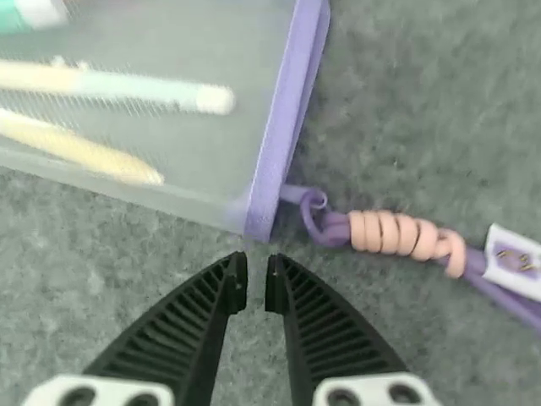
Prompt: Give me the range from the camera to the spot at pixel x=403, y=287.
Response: Around 6.1 in

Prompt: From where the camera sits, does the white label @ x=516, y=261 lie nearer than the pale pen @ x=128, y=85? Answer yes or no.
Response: Yes

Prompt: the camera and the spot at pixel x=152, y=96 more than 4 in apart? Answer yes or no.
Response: Yes

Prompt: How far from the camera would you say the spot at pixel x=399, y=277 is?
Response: Around 6.2 in

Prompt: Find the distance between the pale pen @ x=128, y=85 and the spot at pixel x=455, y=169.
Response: Around 6.0 in

